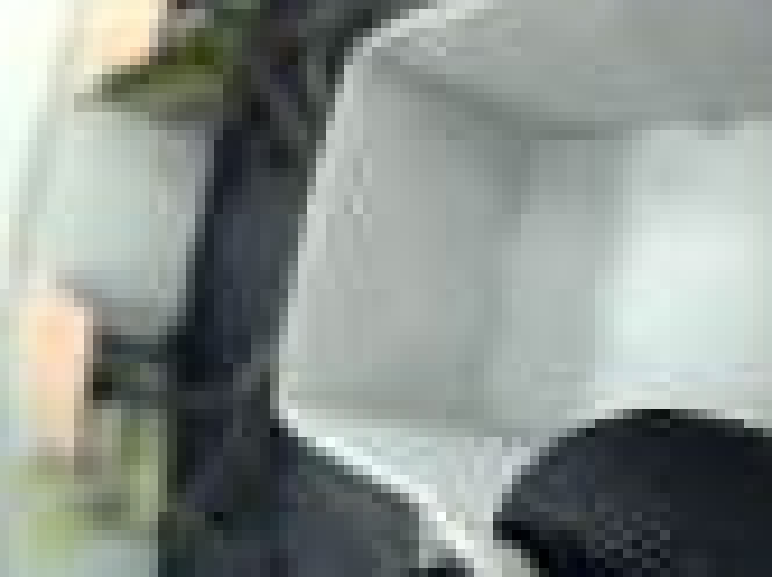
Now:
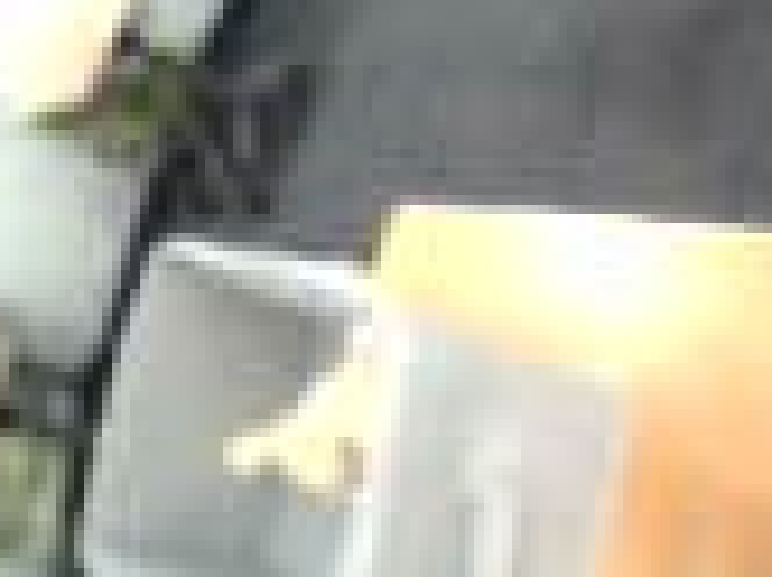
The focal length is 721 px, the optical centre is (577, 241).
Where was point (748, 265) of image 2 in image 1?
out of view
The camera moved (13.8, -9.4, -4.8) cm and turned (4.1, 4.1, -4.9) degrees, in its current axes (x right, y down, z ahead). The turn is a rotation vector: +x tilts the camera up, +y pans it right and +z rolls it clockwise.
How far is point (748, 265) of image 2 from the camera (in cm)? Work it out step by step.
Match in image 1: out of view, so can't triangulate
Depth by eye ≈ 39.4 cm
